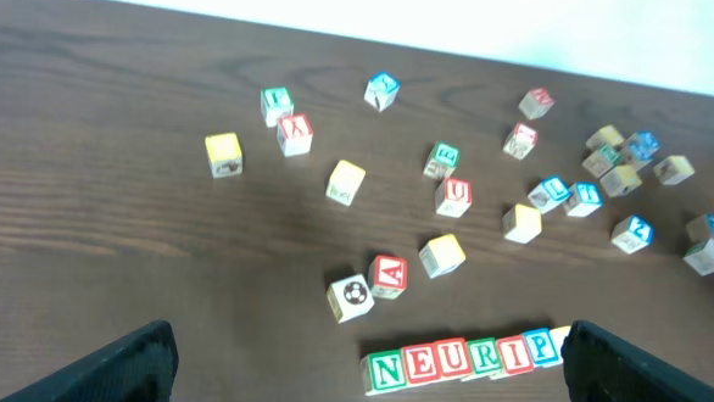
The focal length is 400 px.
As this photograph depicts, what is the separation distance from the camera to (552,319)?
1.343ft

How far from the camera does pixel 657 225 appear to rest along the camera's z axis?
20.40 inches

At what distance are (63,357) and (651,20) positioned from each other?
82.7 centimetres

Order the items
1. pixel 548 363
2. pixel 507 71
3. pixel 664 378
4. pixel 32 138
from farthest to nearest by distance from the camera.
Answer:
pixel 507 71 > pixel 32 138 > pixel 548 363 > pixel 664 378

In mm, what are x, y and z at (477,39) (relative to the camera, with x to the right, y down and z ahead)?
(183, -246, 598)

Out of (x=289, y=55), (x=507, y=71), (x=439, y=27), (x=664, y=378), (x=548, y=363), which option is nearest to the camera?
(x=664, y=378)

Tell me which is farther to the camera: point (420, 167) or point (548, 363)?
point (420, 167)

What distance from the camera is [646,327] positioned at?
43.0 centimetres

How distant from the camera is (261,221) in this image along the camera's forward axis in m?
0.395

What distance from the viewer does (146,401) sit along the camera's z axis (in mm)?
87

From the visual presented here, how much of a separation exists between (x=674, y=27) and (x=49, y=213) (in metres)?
0.853

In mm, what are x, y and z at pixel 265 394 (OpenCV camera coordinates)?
(-74, 155, 317)

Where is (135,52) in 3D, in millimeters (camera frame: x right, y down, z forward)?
(-261, -175, 472)

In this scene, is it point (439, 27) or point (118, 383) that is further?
point (439, 27)

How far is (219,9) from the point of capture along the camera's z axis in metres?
0.529

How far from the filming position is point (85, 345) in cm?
30.8

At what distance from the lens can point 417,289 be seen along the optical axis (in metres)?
0.394

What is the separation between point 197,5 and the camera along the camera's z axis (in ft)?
1.719

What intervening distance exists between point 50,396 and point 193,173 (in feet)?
1.204

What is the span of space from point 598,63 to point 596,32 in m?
0.072

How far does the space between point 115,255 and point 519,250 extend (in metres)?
0.409

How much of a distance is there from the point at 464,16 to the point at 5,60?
0.557 meters

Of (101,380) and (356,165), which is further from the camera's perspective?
(356,165)
